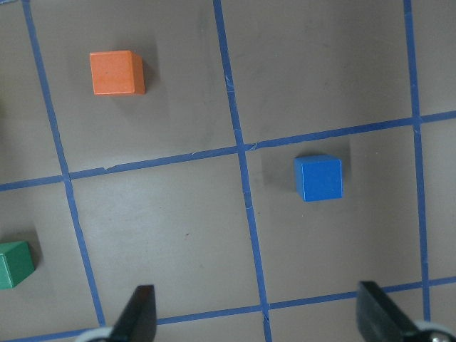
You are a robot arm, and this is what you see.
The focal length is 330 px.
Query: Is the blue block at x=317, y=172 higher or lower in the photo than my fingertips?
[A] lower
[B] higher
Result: [B]
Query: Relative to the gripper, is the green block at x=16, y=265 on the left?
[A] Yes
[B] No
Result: [A]
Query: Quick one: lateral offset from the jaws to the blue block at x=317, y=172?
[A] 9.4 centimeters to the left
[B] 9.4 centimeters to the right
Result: [B]
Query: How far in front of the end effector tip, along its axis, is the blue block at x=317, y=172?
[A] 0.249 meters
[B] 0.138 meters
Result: [A]
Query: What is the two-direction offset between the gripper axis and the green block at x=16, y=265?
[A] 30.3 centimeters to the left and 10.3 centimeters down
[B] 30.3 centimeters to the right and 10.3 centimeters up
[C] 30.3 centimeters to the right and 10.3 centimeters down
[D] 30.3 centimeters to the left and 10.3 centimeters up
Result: [A]
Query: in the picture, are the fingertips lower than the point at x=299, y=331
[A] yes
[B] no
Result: [B]
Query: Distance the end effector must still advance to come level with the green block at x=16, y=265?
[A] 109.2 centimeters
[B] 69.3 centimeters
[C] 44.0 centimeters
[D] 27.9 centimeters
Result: [D]
